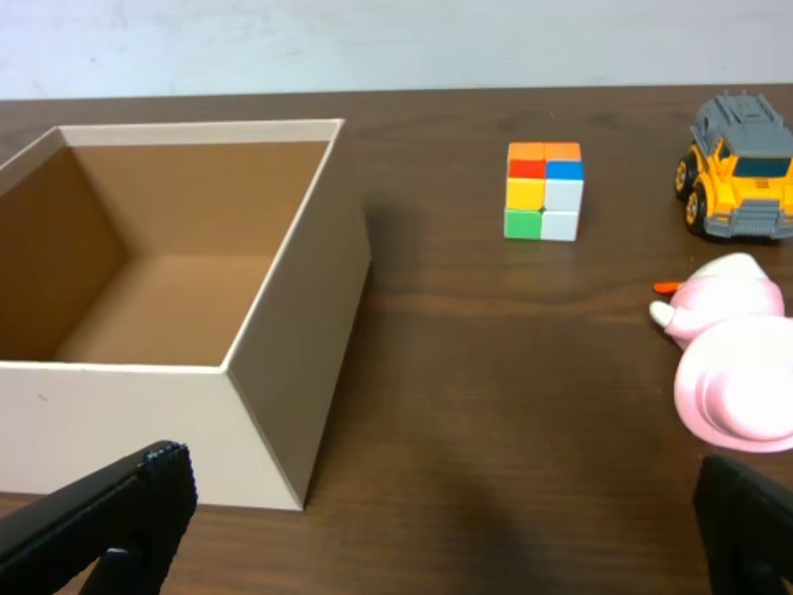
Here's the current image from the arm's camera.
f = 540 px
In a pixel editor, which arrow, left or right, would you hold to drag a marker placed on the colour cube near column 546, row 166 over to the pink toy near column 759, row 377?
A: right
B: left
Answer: A
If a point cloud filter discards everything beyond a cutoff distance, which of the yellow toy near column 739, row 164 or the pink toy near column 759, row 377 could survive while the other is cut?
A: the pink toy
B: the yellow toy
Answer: A
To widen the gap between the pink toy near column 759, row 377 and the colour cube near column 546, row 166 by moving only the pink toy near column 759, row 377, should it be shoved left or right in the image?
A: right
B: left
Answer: A
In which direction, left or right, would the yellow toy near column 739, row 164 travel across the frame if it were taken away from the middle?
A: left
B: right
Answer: B
